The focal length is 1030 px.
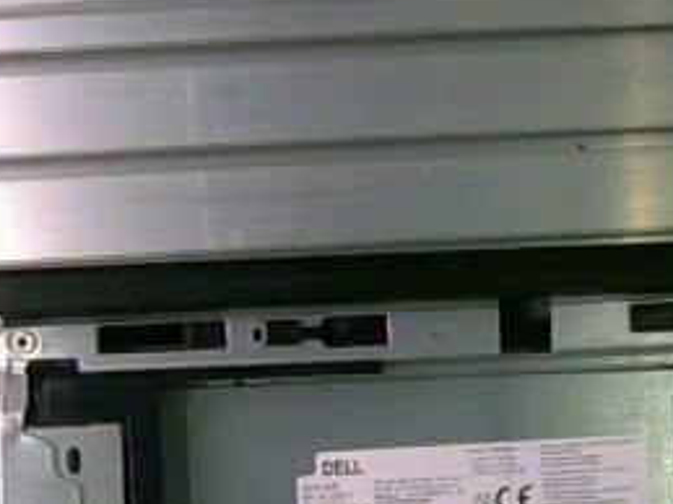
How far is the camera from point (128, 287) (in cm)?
21.0

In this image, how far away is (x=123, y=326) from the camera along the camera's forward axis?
0.211 metres

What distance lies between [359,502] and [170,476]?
0.041m

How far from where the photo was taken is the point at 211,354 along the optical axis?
211 millimetres

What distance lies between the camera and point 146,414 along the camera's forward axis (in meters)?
0.207

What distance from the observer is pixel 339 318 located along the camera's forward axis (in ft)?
0.702

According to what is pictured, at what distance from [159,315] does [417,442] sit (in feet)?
0.201

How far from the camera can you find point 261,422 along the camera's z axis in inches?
8.57

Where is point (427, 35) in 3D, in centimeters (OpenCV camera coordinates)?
(3.4, -8.0, 40.4)

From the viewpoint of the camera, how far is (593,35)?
1.341 feet

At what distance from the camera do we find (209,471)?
0.215 m

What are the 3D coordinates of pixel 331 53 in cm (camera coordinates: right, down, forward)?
(-0.2, -7.3, 40.0)

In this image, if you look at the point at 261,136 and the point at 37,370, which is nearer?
the point at 37,370

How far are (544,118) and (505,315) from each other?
0.200 meters

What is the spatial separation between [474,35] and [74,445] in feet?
0.844

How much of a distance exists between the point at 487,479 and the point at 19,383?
0.101m

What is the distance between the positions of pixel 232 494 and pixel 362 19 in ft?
0.774

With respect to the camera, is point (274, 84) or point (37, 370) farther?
point (274, 84)

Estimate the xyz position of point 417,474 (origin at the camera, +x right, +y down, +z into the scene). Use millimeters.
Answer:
(17, 48, 219)

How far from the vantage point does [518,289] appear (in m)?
0.216

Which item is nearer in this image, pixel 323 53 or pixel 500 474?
pixel 500 474
